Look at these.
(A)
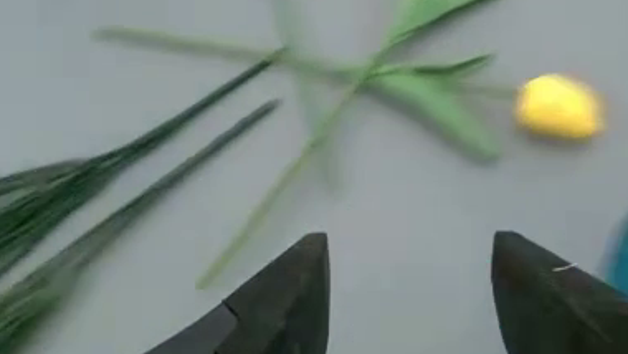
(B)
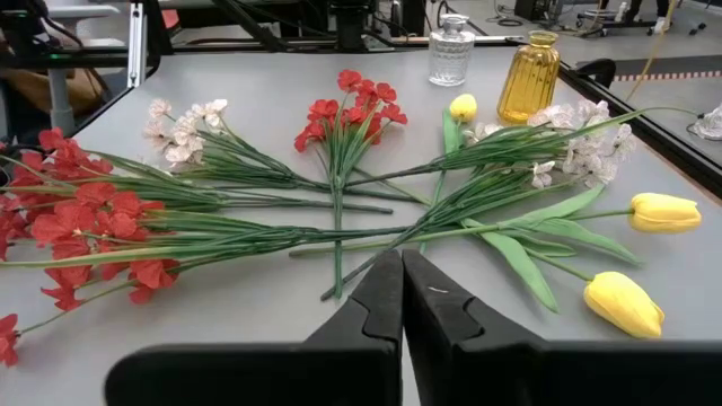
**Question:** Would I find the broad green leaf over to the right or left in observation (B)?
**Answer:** right

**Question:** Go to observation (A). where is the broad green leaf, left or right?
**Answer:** right

